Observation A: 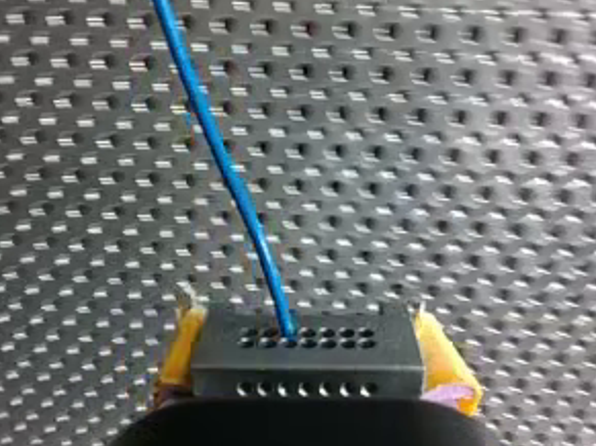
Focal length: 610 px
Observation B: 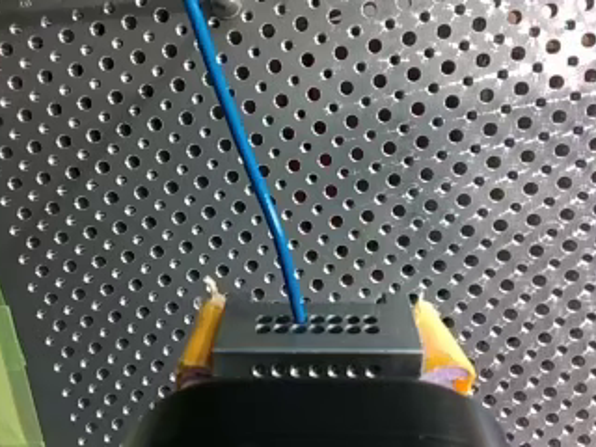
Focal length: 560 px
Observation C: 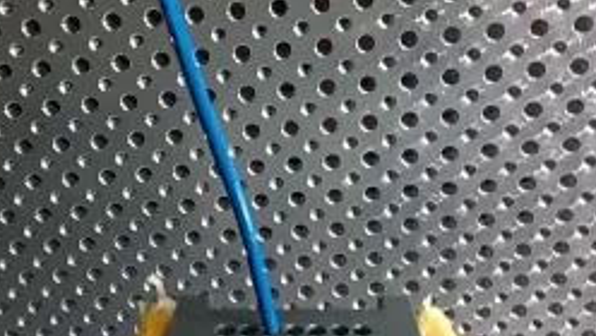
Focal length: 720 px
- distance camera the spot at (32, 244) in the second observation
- 380mm
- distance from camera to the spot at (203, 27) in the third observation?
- 352mm
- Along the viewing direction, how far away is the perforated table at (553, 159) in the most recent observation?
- 376mm
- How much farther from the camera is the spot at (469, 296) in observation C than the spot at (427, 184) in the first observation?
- 85mm
